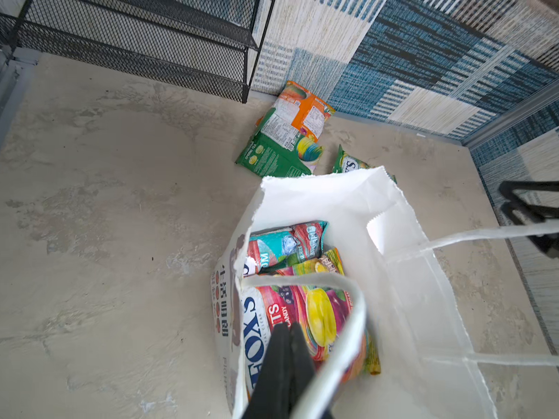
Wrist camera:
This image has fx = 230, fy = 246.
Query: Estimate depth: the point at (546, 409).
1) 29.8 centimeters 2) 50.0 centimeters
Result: 2)
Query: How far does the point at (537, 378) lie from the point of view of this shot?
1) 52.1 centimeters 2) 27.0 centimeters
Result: 1)
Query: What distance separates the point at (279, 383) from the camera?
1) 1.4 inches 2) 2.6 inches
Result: 2)
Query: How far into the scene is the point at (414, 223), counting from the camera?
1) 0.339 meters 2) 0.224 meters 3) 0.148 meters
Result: 2)
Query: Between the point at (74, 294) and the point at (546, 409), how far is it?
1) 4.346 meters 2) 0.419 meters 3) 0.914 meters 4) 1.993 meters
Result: 3)
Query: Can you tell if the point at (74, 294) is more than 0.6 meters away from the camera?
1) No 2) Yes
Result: 1)
